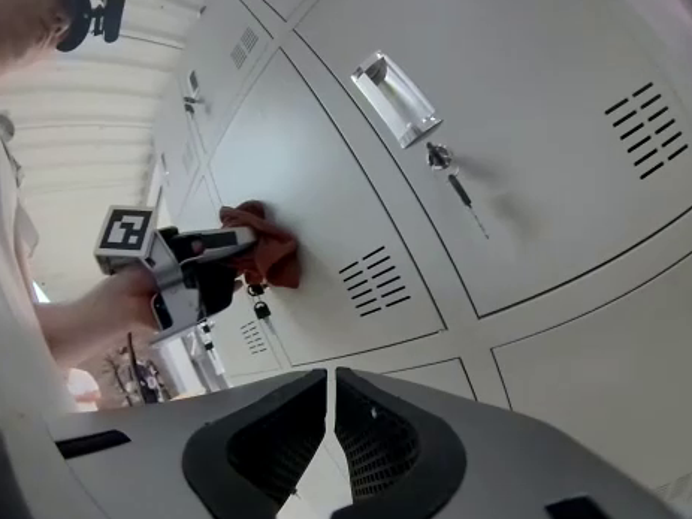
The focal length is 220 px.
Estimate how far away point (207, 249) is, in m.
0.244
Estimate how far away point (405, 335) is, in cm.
21.8
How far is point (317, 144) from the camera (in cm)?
24.4
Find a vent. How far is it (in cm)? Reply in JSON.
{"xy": [374, 286], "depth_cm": 23.2}
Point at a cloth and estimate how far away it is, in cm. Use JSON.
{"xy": [271, 262], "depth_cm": 28.1}
